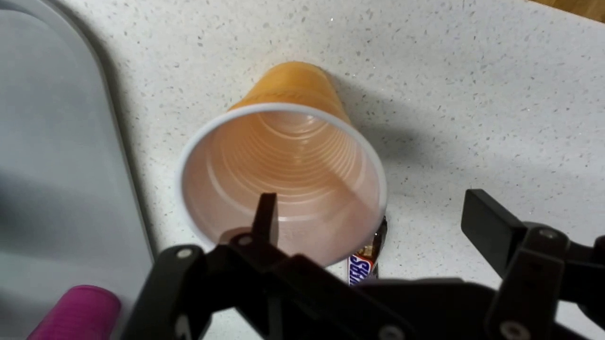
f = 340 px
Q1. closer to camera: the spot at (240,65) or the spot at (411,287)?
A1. The spot at (411,287).

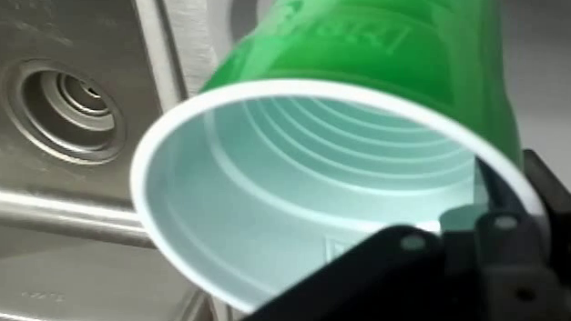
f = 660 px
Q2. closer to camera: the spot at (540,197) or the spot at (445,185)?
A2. The spot at (540,197).

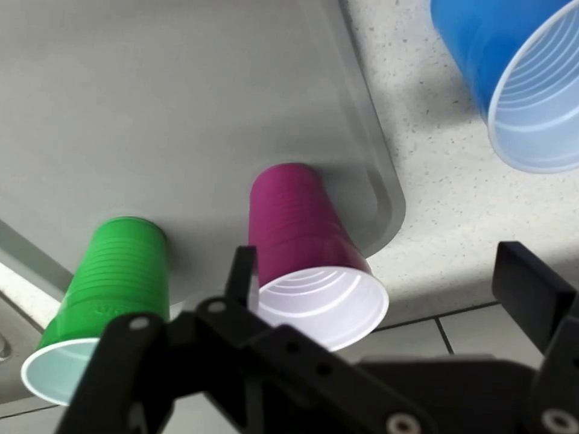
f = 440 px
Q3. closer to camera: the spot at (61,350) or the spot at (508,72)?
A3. The spot at (508,72).

